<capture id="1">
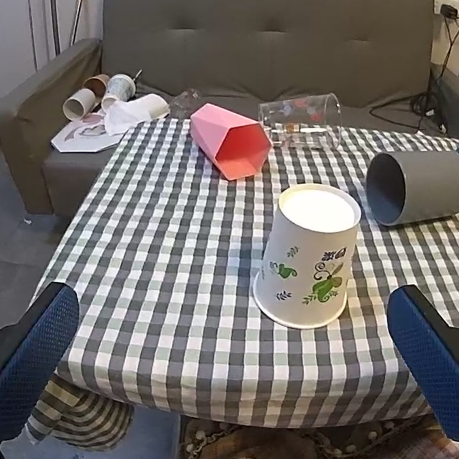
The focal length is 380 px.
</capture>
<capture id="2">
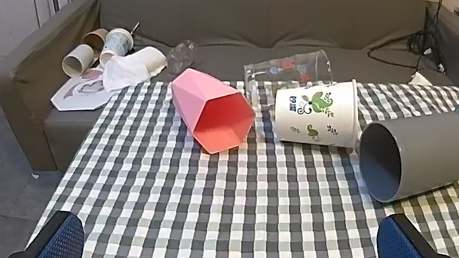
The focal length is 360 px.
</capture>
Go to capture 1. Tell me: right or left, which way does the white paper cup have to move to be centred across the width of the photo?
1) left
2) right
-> 1
